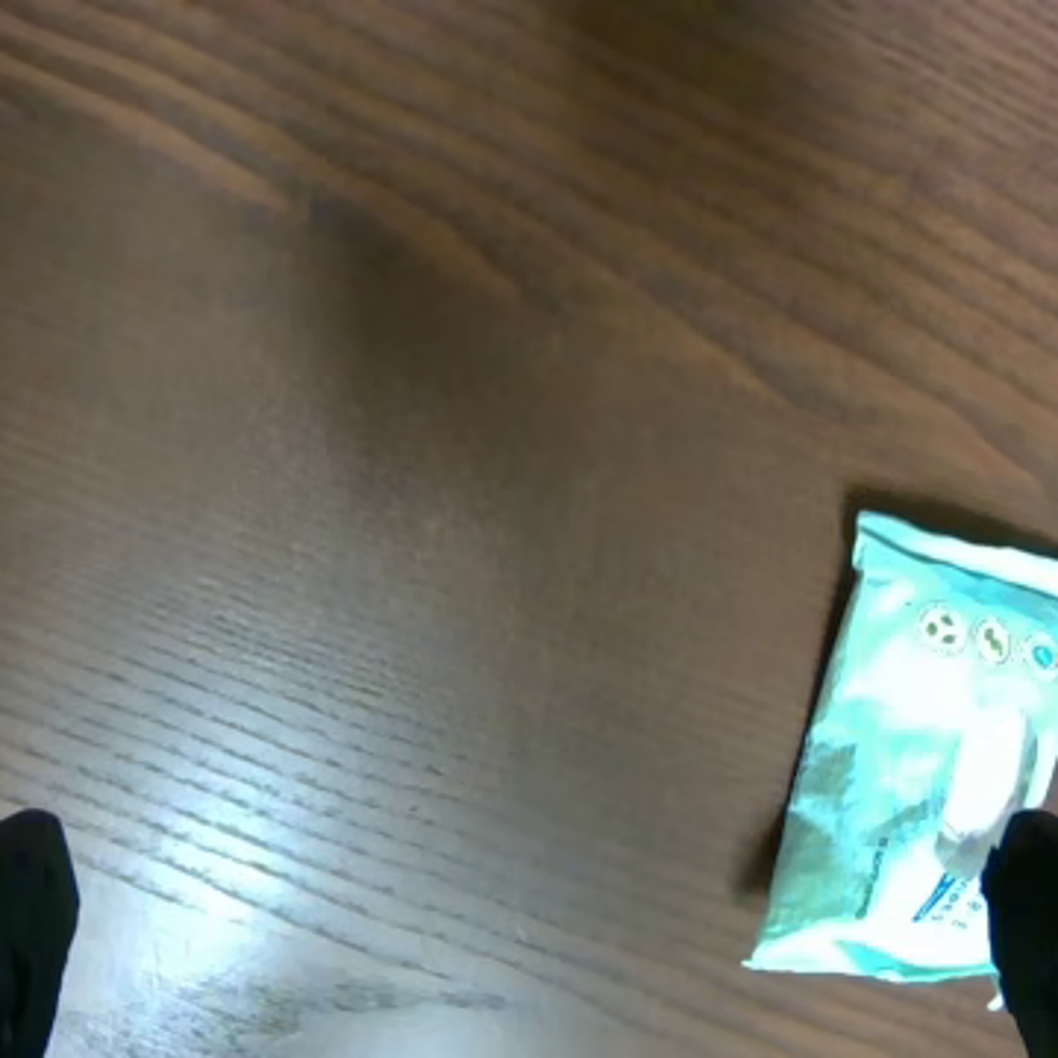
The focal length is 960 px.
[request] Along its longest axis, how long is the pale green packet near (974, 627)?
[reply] 12 centimetres
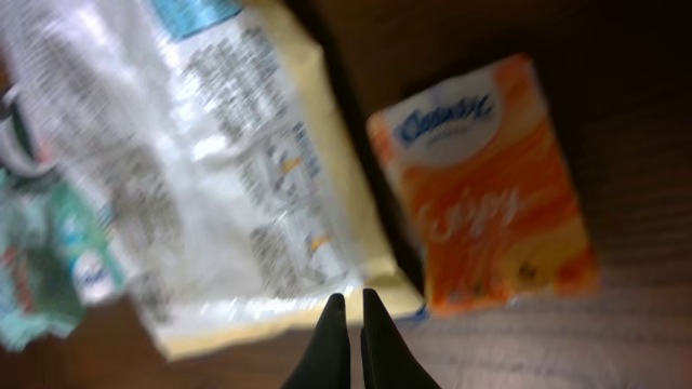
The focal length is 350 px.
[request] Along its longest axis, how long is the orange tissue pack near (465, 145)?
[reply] 7 centimetres
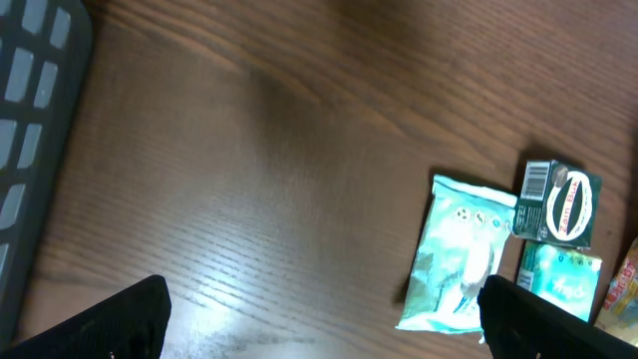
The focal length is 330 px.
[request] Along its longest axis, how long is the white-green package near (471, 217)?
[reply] 12 centimetres
